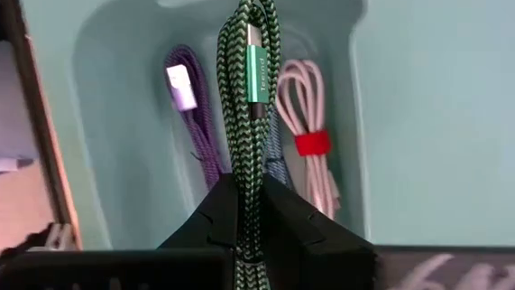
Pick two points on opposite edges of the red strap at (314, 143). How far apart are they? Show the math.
True size ≈ 2.1 cm
Edges: (297, 148), (330, 140)
Size in the image = √((330 - 297)² + (148 - 140)²) = 34 px
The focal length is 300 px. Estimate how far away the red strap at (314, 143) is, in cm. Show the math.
Distance = focal length · true size / size in the image = 300 · 2.1 / 34 = 18.5 cm
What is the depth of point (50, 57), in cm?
24.6
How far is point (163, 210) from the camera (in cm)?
23.8
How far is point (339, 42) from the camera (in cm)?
19.0
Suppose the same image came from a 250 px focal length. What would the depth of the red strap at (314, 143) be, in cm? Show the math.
Distance = focal length · true size / size in the image = 250 · 2.1 / 34 = 15.4 cm
